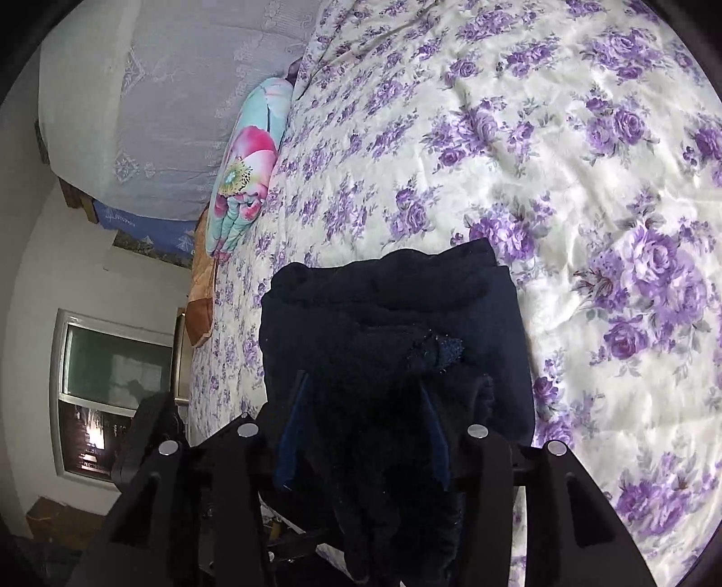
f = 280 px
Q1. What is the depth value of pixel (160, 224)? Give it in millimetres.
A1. Approx. 1220 mm.

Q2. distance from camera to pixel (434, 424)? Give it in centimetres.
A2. Approx. 8.5 cm.

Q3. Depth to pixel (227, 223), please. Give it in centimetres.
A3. Approx. 60.9 cm.

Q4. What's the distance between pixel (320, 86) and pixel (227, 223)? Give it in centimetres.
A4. Approx. 39.7 cm.

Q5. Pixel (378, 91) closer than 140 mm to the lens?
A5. No.

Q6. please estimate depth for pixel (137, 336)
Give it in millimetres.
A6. Approx. 1412 mm.

